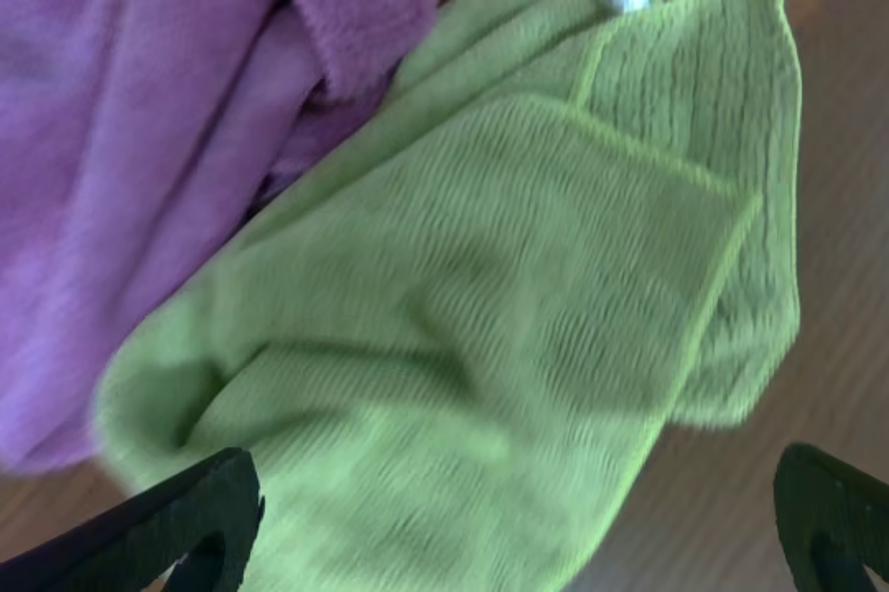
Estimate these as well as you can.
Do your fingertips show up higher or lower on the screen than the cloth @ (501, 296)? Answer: lower
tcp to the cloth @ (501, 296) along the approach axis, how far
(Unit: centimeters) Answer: 5.0
